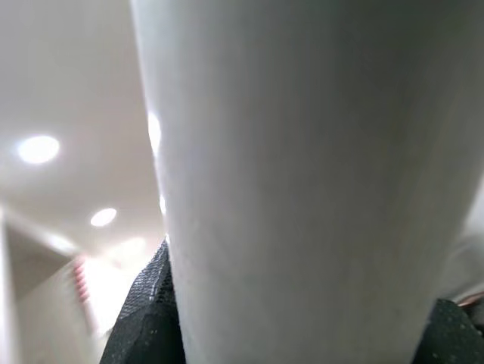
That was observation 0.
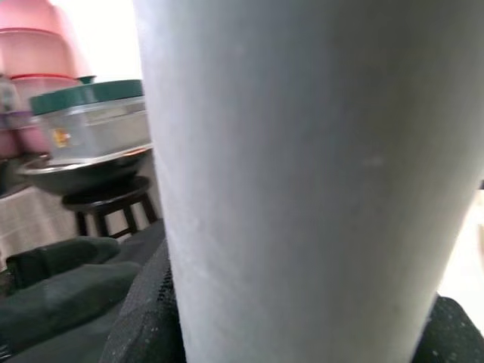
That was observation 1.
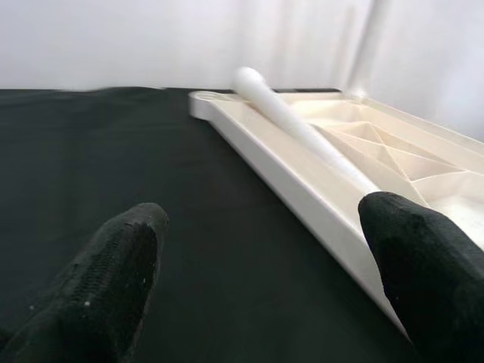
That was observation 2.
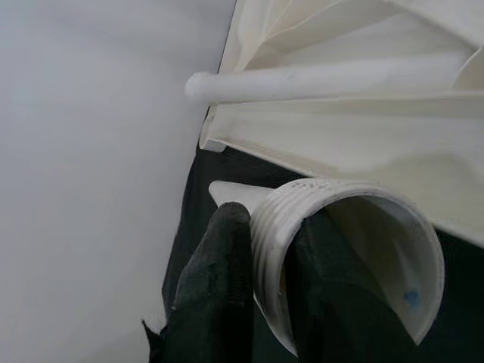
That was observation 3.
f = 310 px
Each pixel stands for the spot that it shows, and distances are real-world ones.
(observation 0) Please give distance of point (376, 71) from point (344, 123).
0.012 m.
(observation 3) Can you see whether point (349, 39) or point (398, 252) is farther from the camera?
Point (349, 39).
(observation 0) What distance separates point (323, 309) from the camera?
0.069 m.
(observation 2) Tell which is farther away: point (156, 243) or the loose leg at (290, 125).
The loose leg at (290, 125).
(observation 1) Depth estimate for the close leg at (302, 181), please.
0.050 m.
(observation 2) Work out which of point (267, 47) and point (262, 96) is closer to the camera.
Point (262, 96).
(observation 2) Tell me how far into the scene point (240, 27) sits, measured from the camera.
0.656 m.
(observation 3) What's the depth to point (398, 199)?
0.077 m.
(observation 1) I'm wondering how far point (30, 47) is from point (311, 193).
1.044 m.
